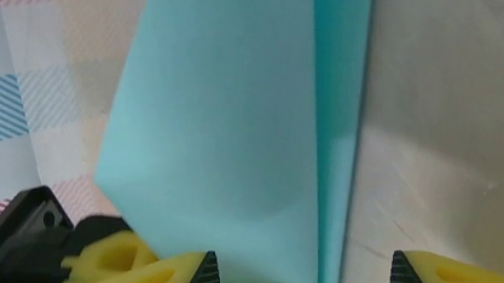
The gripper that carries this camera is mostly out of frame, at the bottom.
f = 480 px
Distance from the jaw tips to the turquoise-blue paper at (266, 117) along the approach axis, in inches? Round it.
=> 1 in
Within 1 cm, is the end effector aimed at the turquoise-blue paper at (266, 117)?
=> no
